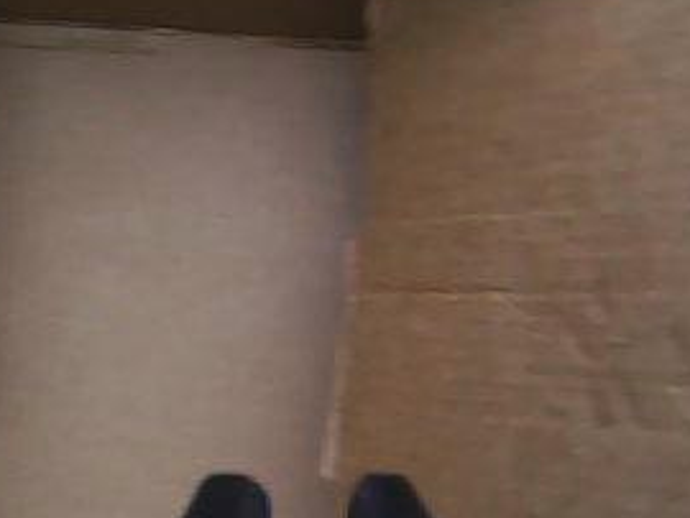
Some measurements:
Distance from camera: which is greater, pixel 371,509 or the box at 93,322?
(A) pixel 371,509
(B) the box at 93,322
B
Distance from camera: which is greater, pixel 103,49 or pixel 489,187?
(A) pixel 489,187
(B) pixel 103,49
B
Distance from camera: which is greater, pixel 246,213 or pixel 369,503?
(A) pixel 369,503
(B) pixel 246,213
B
Distance from camera: which is greater, pixel 458,3 or pixel 14,177?
(A) pixel 14,177
(B) pixel 458,3
A
Estimate, in the real 3D scene, the distance from pixel 246,213 to the box at 93,322.
(A) 5.2cm
(B) 23.4cm
(C) 11.0cm
A
